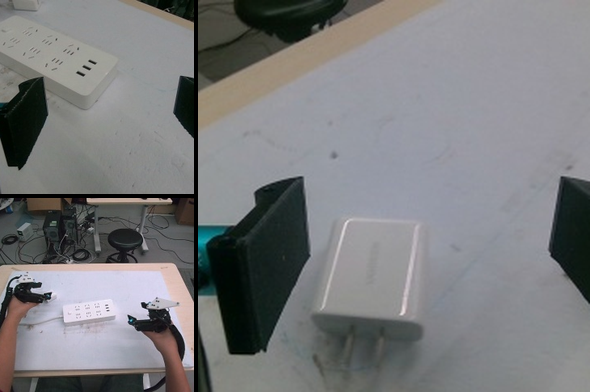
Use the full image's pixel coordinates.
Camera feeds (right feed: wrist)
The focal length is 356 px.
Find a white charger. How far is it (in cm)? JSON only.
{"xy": [373, 275], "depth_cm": 15.1}
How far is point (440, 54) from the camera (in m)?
0.306
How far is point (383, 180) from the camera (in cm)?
22.0
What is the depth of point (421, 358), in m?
0.156
